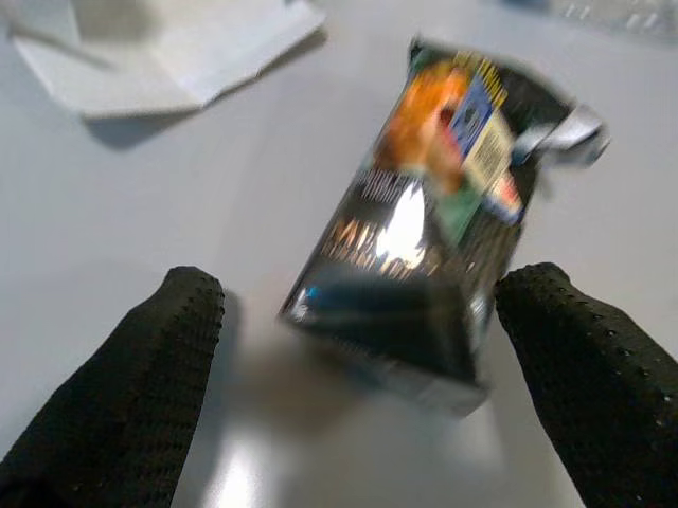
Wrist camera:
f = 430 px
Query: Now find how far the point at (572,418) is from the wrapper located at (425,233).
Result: 48mm
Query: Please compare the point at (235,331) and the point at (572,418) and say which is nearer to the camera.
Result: The point at (572,418)
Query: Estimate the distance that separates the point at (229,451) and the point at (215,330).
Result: 29mm
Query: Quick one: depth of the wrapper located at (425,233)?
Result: 100mm
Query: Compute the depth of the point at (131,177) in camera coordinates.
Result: 128mm
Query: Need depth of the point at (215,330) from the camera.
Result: 91mm
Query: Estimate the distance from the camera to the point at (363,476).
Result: 96mm
